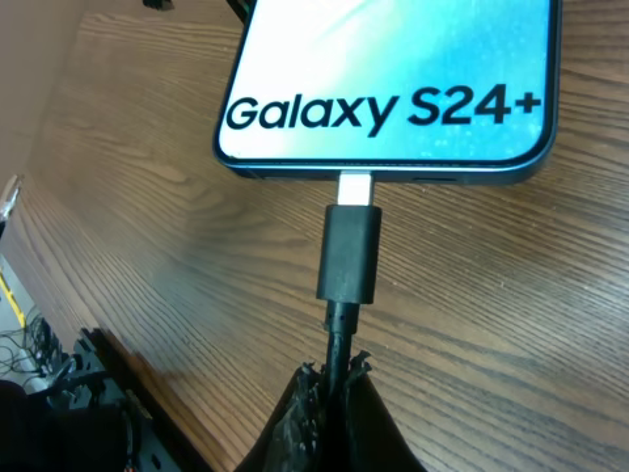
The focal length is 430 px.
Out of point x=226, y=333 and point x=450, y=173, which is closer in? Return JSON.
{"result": "point x=450, y=173"}
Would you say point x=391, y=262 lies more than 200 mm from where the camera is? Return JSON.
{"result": true}
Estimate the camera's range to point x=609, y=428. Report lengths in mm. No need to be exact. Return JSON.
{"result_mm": 195}
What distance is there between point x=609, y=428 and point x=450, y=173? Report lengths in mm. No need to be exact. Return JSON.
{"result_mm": 194}
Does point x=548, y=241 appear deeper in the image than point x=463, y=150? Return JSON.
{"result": true}
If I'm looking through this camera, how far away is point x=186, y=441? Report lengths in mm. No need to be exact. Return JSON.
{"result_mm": 377}
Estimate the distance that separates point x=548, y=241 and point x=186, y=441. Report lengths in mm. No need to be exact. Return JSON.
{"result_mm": 333}
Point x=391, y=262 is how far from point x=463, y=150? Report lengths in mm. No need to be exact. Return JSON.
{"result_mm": 211}
